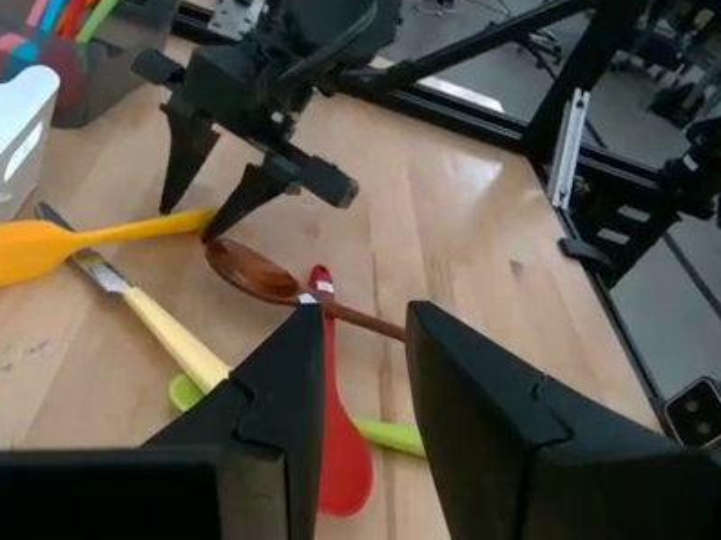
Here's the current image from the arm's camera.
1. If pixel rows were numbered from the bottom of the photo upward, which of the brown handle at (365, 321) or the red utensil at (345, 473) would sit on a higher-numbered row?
the brown handle
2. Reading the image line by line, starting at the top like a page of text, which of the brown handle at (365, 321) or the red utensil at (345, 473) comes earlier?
the brown handle
